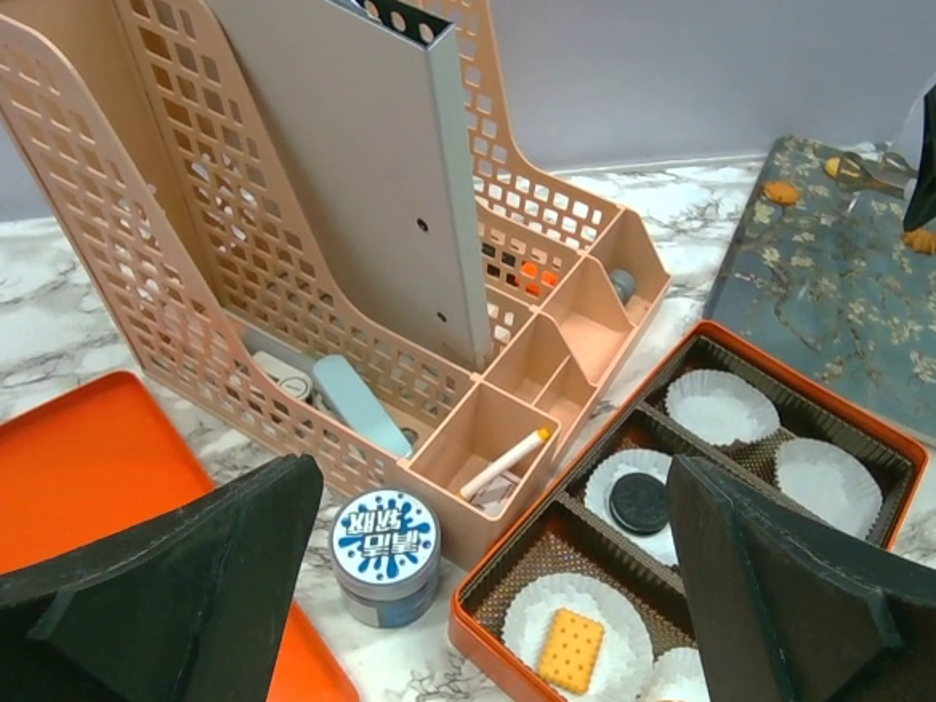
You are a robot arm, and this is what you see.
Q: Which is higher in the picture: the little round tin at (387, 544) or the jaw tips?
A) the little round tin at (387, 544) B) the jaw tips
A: B
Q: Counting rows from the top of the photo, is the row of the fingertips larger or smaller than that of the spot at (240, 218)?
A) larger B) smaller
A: A
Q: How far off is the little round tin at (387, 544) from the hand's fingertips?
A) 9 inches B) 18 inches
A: A
